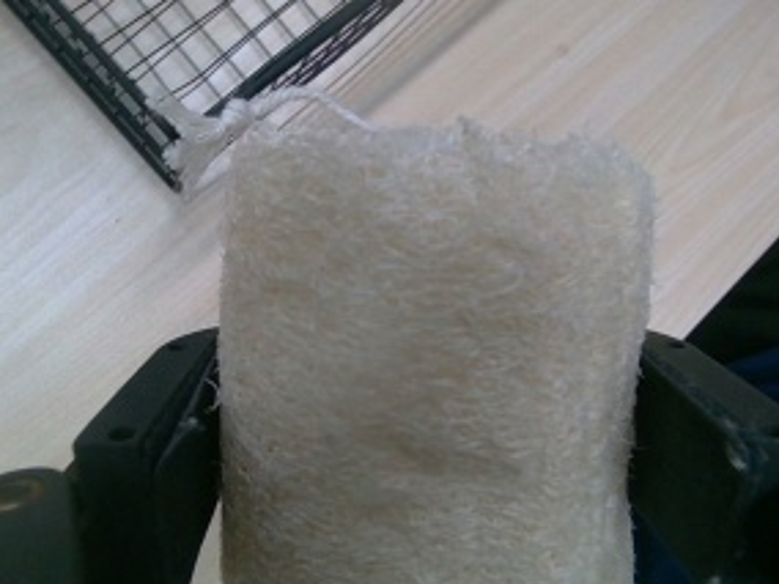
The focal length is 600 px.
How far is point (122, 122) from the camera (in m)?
0.211
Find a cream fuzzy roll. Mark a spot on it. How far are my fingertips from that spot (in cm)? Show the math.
Where the fingertips would meet: pixel (413, 368), depth ≈ 11.4 cm
Cream fuzzy roll: pixel (437, 281), depth ≈ 6.8 cm
Ahead = object depth - fingertip depth = 6.8 - 11.4 = -4.6 cm
Right of the fingertips ≈ -0.1 cm
Down from the fingertips ≈ -1.3 cm
Straight-line distance = √(ahead² + right² + down²) = √((-4.6)² + (-0.1)² + (-1.3)²) = 4.8 cm
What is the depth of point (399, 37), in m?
0.245
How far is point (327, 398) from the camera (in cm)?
7.3
